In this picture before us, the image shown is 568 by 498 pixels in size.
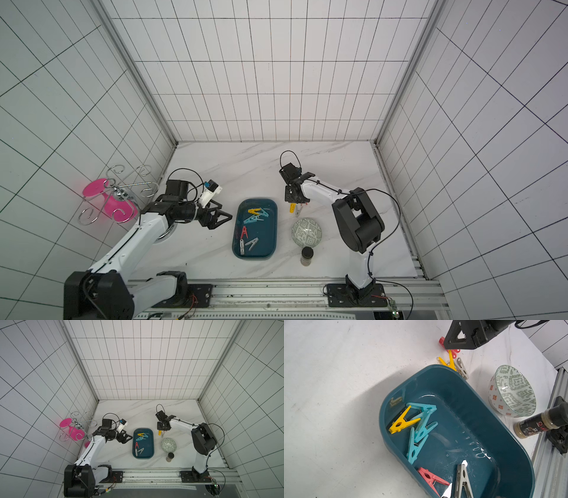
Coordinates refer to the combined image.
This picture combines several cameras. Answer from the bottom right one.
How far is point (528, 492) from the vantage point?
221mm

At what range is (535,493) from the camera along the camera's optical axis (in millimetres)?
307

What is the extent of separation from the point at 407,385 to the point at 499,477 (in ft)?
0.753

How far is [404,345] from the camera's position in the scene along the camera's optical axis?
1.022ft

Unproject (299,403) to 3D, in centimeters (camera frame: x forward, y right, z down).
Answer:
(19.1, -17.0, -0.6)

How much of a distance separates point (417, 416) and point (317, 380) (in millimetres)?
158

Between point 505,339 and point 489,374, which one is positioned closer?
point 489,374

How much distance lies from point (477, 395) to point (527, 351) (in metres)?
0.469

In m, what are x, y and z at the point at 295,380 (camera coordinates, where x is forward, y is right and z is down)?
(0.200, -0.181, -0.037)

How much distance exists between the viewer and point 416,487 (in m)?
0.213

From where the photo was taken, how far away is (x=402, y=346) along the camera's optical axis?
30.8cm

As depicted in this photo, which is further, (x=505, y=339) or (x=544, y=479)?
(x=505, y=339)

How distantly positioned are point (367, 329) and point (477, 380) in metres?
0.266

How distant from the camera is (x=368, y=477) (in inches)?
7.51

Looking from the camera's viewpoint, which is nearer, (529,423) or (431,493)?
(431,493)

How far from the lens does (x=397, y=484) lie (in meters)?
0.203

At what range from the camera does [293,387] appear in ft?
0.642
